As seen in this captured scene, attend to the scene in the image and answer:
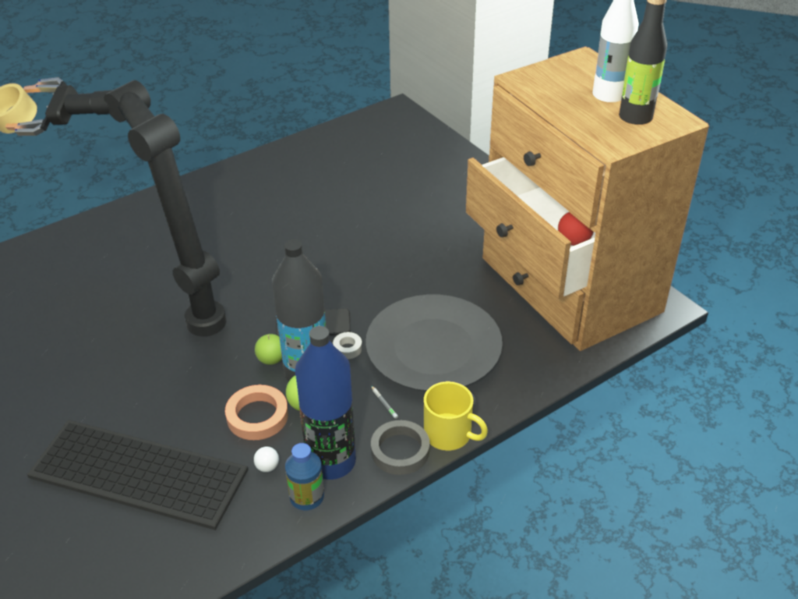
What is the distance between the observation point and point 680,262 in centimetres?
324.0

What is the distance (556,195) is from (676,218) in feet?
0.77

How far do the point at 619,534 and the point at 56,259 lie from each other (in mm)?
1526

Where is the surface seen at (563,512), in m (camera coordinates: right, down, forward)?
(0.430, 0.556, 2.498)

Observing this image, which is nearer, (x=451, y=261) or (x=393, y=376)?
(x=393, y=376)

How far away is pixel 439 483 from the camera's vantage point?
101.31 inches

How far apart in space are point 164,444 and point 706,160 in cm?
267.7

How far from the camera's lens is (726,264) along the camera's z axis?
322.8 cm

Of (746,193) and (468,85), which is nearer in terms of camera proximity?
(468,85)

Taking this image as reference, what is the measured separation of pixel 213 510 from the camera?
1588 mm

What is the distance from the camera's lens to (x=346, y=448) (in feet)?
5.30

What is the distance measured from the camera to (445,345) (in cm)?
188.6

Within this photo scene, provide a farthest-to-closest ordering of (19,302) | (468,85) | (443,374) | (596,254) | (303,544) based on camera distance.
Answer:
(468,85) → (19,302) → (443,374) → (596,254) → (303,544)

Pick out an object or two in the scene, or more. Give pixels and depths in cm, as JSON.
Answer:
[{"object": "bottle", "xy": [297, 304], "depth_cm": 167.1}]

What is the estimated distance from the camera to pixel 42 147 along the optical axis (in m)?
3.81

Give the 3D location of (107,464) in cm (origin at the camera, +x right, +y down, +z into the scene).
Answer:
(-50.5, 28.6, 166.2)

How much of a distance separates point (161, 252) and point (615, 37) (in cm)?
107.2

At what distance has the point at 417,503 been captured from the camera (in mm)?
2526
